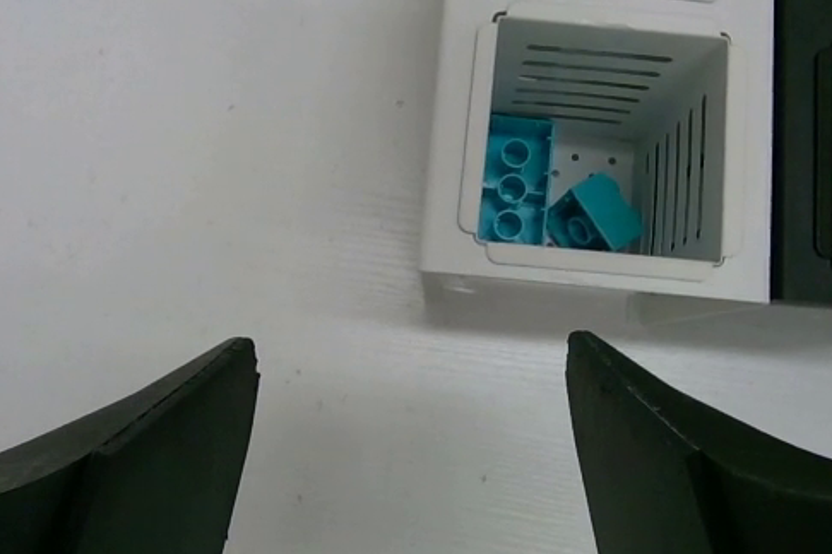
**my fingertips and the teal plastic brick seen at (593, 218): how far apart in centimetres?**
approximately 15.1 centimeters

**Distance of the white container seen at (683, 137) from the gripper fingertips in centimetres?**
approximately 15.4 centimeters

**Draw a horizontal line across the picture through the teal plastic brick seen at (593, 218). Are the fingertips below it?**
yes

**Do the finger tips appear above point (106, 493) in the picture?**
yes

